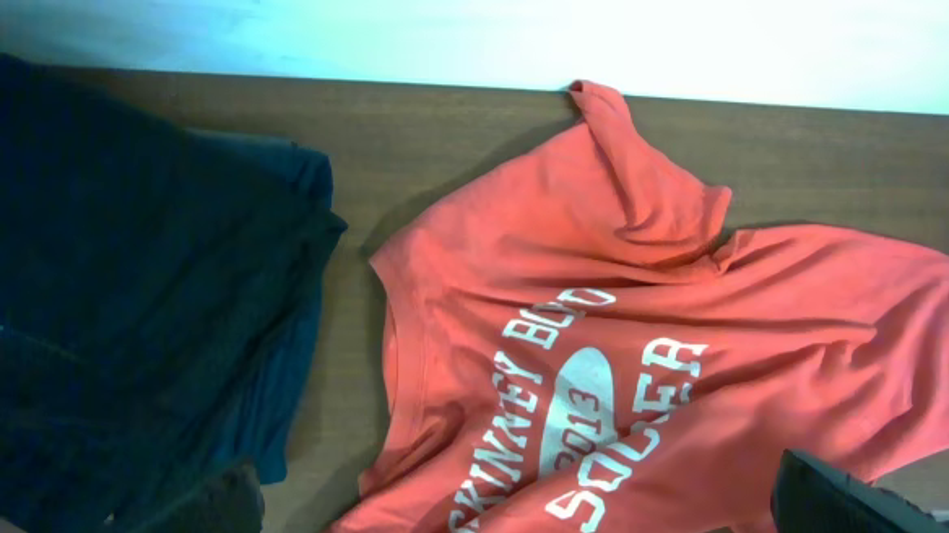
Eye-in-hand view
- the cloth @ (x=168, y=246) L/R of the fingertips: left
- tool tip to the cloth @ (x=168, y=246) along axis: 0.247 m
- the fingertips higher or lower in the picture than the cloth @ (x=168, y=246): lower
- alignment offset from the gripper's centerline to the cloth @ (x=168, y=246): 0.230 m to the left and 0.050 m down
